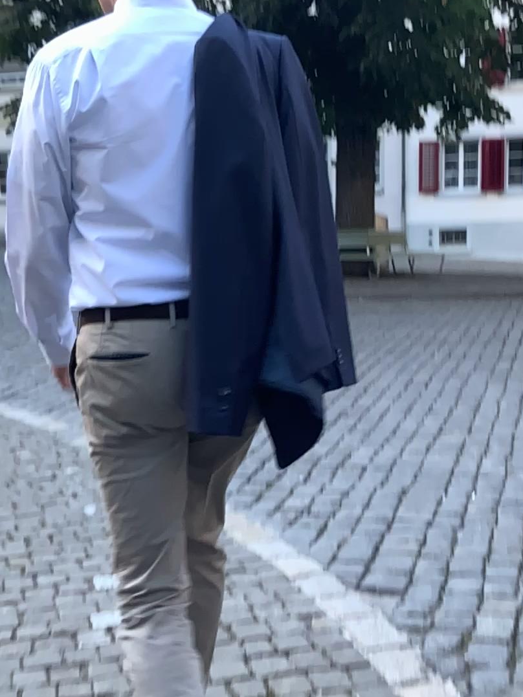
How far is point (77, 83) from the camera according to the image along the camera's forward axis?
1.75 meters

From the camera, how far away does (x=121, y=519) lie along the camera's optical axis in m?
1.82

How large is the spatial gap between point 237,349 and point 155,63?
49 cm

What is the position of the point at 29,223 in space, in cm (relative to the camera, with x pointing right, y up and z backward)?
(-39, 21, -180)

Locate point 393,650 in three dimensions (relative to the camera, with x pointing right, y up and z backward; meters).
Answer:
(0.38, -0.87, -2.94)

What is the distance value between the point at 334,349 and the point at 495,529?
2451mm

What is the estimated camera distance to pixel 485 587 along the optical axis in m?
3.38

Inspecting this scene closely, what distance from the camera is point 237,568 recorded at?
359 centimetres

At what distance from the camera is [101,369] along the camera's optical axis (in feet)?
5.88

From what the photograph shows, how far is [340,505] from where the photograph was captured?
4371 millimetres

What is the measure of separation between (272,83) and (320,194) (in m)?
0.21

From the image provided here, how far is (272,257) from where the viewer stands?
1725 millimetres

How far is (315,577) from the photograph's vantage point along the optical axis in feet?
11.6

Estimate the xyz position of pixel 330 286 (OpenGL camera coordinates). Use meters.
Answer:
(0.12, 0.11, -1.80)

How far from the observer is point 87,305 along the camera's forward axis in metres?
1.80

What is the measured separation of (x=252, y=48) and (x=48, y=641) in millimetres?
1928
